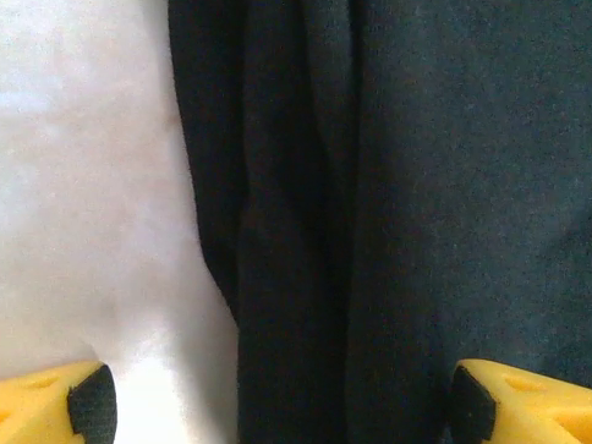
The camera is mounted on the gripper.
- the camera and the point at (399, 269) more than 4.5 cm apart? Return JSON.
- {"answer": true}
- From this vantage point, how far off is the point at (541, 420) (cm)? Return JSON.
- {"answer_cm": 6.9}
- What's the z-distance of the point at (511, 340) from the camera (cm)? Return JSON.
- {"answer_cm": 13.6}
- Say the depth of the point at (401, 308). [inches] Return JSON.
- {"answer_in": 3.7}
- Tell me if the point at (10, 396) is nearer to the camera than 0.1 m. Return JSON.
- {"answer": true}
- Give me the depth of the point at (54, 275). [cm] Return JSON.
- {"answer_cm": 8.6}
